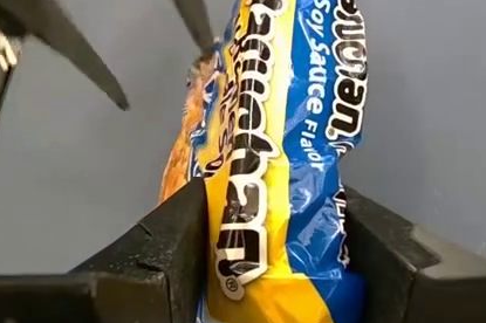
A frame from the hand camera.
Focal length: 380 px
Input: Find: distance between gripper tips and the blue-yellow crinkly soy-sauce noodle packet at (280, 124). A rough figure will do. Don't use digits.
Output: Three centimetres.
